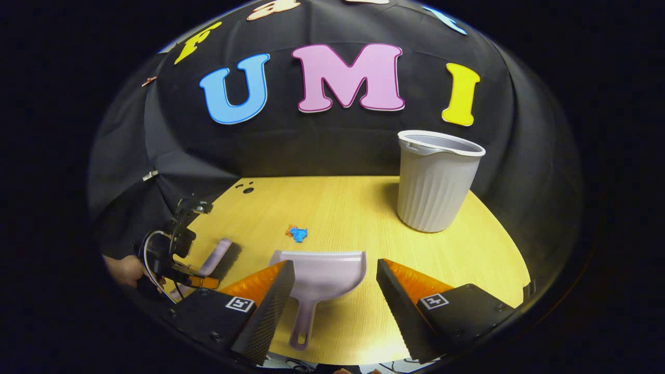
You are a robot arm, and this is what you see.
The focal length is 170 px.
The distance between the lens and the spot at pixel (395,245) is 360 mm.
The distance between the lens and the spot at pixel (238,302) is 61 mm.
The distance between the lens and the spot at pixel (243,292) is 79 mm.
The distance between the lens and the spot at pixel (354,302) is 239 mm.
